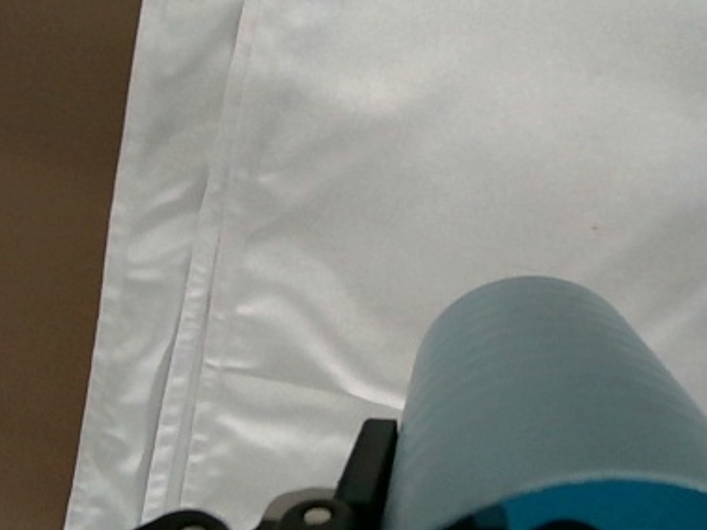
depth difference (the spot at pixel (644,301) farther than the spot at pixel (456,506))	208 millimetres.
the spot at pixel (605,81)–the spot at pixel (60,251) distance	263 millimetres.
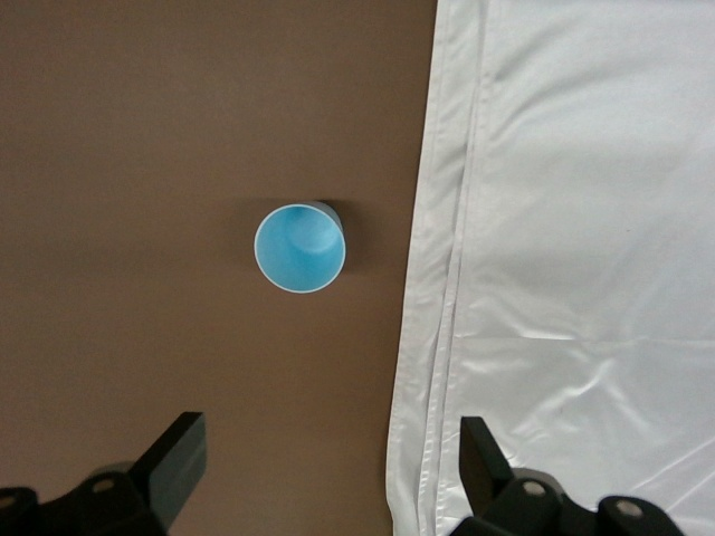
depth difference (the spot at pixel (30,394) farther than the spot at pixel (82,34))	123 millimetres.
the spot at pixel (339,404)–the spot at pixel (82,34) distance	445 millimetres.
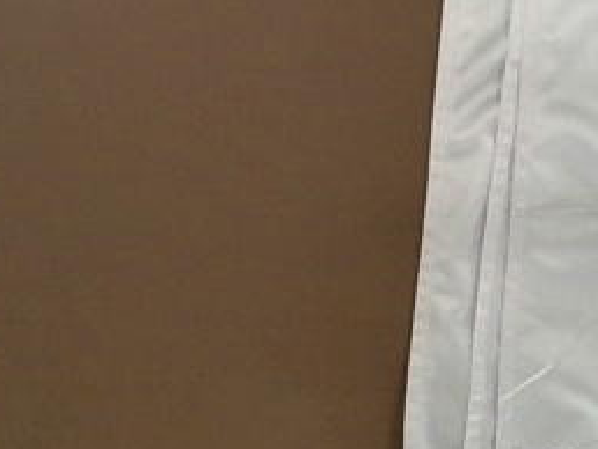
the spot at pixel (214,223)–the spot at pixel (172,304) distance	66 millimetres.
